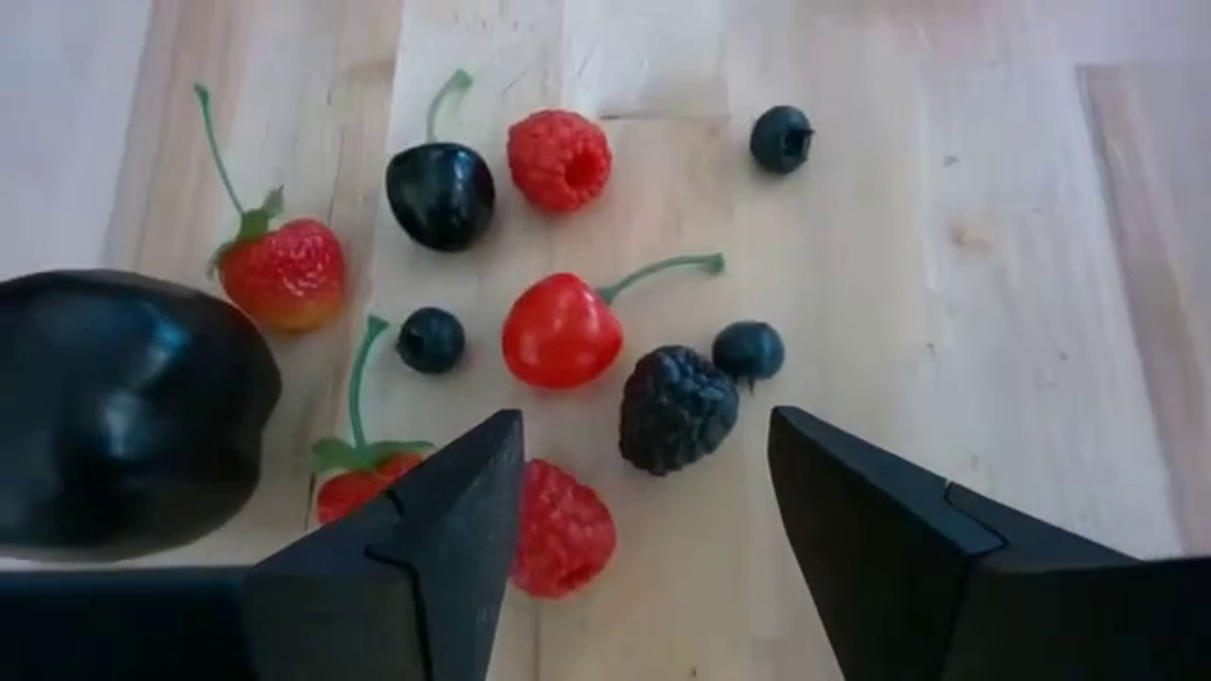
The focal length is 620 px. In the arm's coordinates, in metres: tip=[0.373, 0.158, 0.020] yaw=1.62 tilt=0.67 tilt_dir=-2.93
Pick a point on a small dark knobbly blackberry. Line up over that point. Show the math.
Small dark knobbly blackberry: at (678, 394)
Going straight down, the gripper lands at: (664, 453)
Offset right in the image: about 0.003 m
Offset up in the image: about 0.012 m
Image right, in the arm's axes = (cos(yaw), sin(yaw)) = (cos(1.62), sin(1.62)) = (-0.049, 0.999)
Image up, in the arm's axes = (-sin(yaw), cos(yaw)) = (-0.999, -0.049)
Move = offset right * image right + offset up * image up = 0.003 * (-0.049, 0.999) + 0.012 * (-0.999, -0.049) = (-0.012, 0.002) m
Target = tip + move = (0.373, 0.158) + (-0.012, 0.002) = (0.361, 0.160) m
Distance to move = sqrt((-0.012)^2 + 0.002^2) = 0.012 m
Lined up already (within 0.02 m)? 0.012 < 0.02, so yes
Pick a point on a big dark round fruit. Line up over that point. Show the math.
Big dark round fruit: at (439, 176)
Going straight down, the gripper lands at: (664, 453)
Offset right in the image: about -0.048 m
Offset up in the image: about 0.060 m
Image right, in the arm's axes = (cos(yaw), sin(yaw)) = (cos(1.62), sin(1.62)) = (-0.049, 0.999)
Image up, in the arm's axes = (-sin(yaw), cos(yaw)) = (-0.999, -0.049)
Move = offset right * image right + offset up * image up = -0.048 * (-0.049, 0.999) + 0.060 * (-0.999, -0.049) = (-0.058, -0.051) m
Target = tip + move = (0.373, 0.158) + (-0.058, -0.051) = (0.315, 0.107) m
Distance to move = sqrt((-0.058)^2 + (-0.051)^2) = 0.077 m
Lined up already (within 0.02 m)? 0.077 >= 0.02, so no
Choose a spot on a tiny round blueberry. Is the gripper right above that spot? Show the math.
Tiny round blueberry: at (430, 343)
Going straight down, the gripper lands at: (664, 453)
Offset right in the image: about -0.052 m
Offset up in the image: about 0.026 m
Image right, in the arm's axes = (cos(yaw), sin(yaw)) = (cos(1.62), sin(1.62)) = (-0.049, 0.999)
Image up, in the arm's axes = (-sin(yaw), cos(yaw)) = (-0.999, -0.049)
Move = offset right * image right + offset up * image up = -0.052 * (-0.049, 0.999) + 0.026 * (-0.999, -0.049) = (-0.023, -0.053) m
Target = tip + move = (0.373, 0.158) + (-0.023, -0.053) = (0.350, 0.105) m
Distance to move = sqrt((-0.023)^2 + (-0.053)^2) = 0.058 m
Lined up (within 0.02 m)? 0.058 >= 0.02, so no
